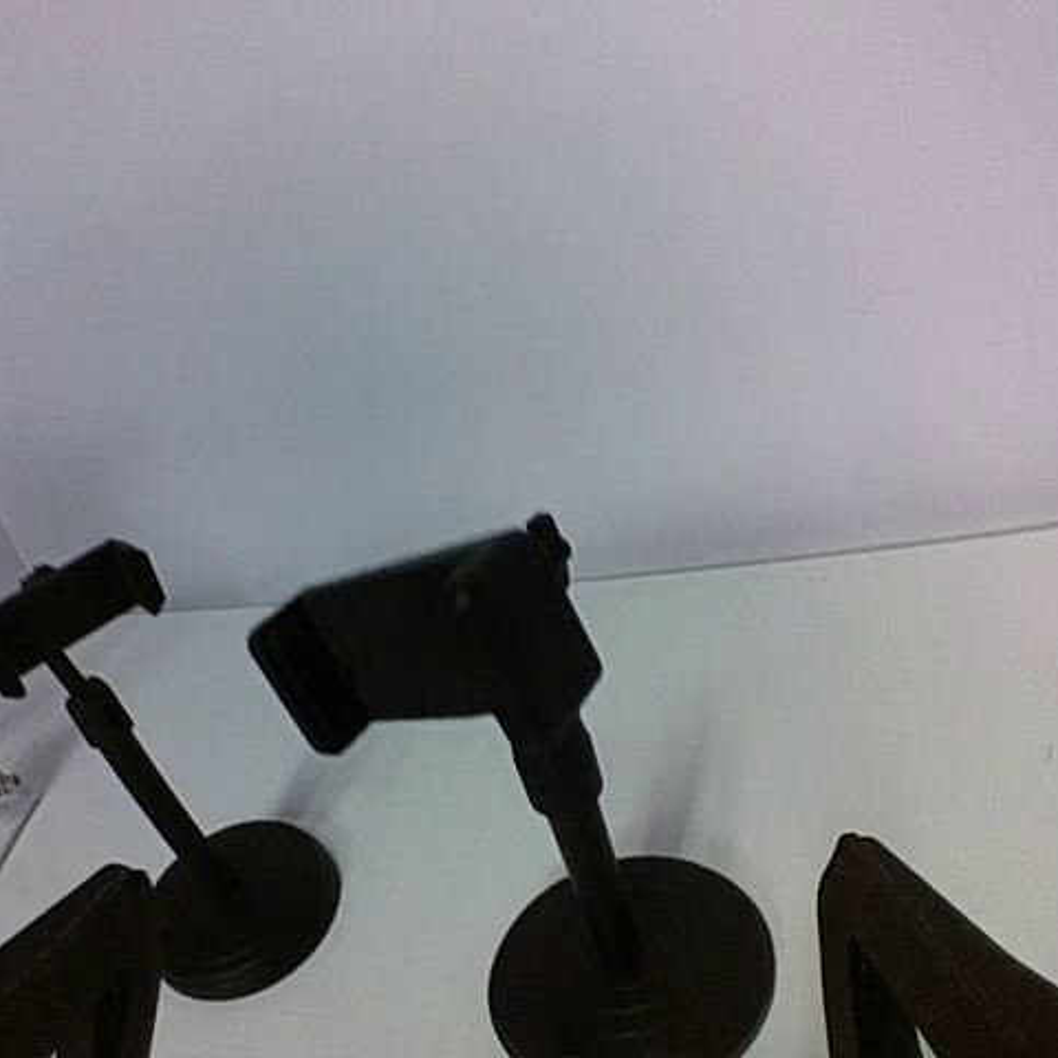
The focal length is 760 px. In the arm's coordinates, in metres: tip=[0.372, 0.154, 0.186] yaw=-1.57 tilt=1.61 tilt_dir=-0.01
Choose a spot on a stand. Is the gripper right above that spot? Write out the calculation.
Stand: pixel (250, 898)
Spot straight below the gripper: below the image
Error right in the image: about -0.172 m
Error up in the image: about 0.170 m
Image right, in the arm's axes = (cos(yaw), sin(yaw)) = (cos(-1.57), sin(-1.57)) = (0.001, -1.000)
Image up, in the arm's axes = (-sin(yaw), cos(yaw)) = (1.000, 0.001)
Move = error right * image right + error up * image up = -0.172 * (0.001, -1.000) + 0.170 * (1.000, 0.001) = (0.170, 0.172) m
New position = tip + move = (0.372, 0.154) + (0.170, 0.172) = (0.542, 0.326) m
Length of the move = sqrt(0.170^2 + 0.172^2) = 0.242 m
Lined up (within 0.02 m)? 0.242 >= 0.02, so no
